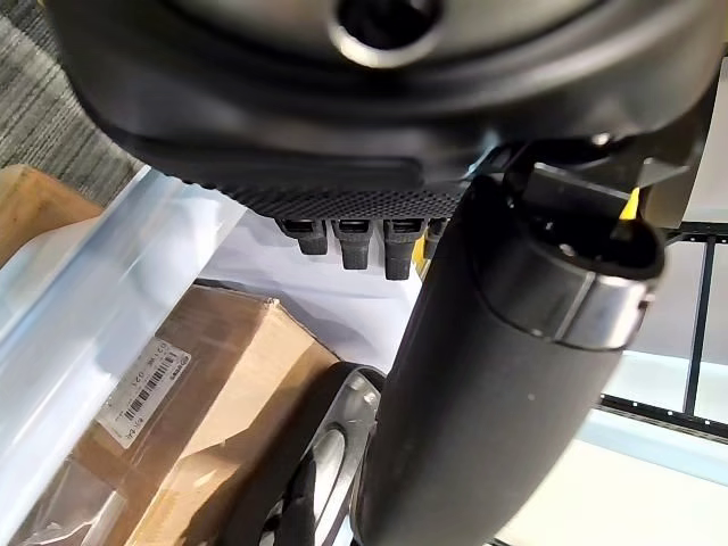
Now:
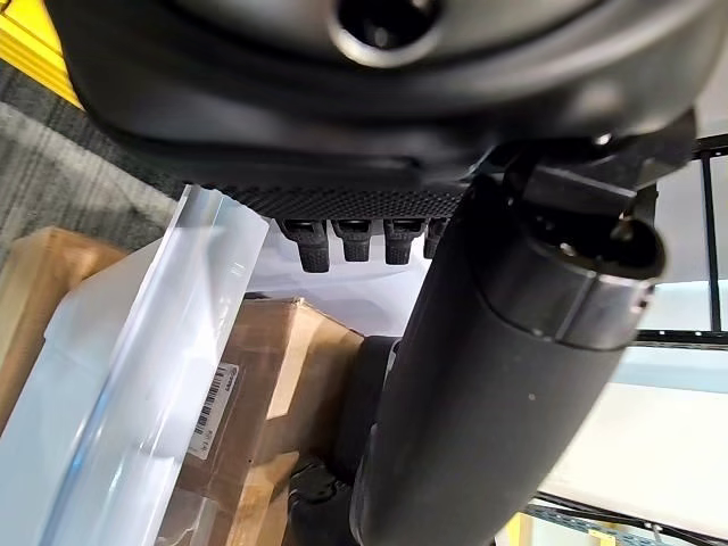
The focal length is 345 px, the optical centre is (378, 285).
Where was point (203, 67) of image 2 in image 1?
on the gripper
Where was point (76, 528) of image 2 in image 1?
out of view
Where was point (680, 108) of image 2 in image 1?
on the gripper
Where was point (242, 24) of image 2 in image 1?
on the gripper
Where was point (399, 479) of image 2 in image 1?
on the gripper
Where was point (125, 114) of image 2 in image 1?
on the gripper
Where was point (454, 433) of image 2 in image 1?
on the gripper
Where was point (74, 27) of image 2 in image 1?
on the gripper
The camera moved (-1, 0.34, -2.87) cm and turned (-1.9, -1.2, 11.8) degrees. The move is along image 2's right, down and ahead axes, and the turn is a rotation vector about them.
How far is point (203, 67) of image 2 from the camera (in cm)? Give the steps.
In image 1: it moves with the camera, so can't triangulate
Depth by eye ≈ 4.2 cm
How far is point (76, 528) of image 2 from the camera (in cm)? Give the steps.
In image 1: out of view, so can't triangulate
Depth by eye ≈ 10.3 cm
